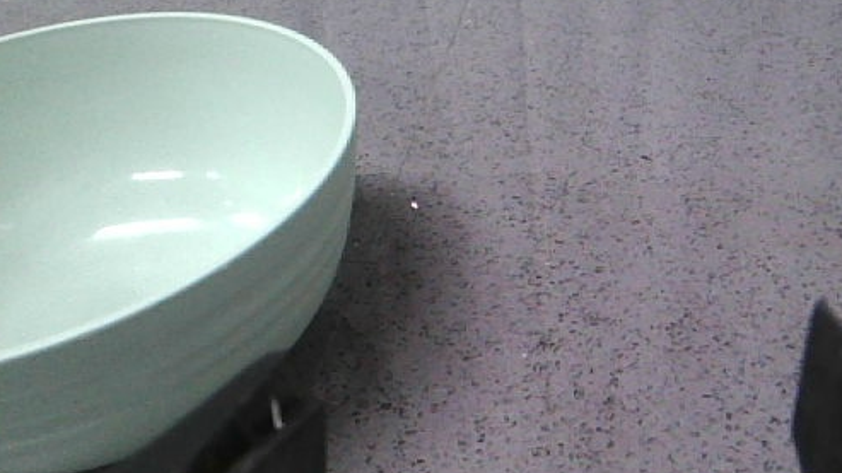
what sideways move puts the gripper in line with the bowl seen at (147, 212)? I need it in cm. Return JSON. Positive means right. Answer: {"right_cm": -17.3}
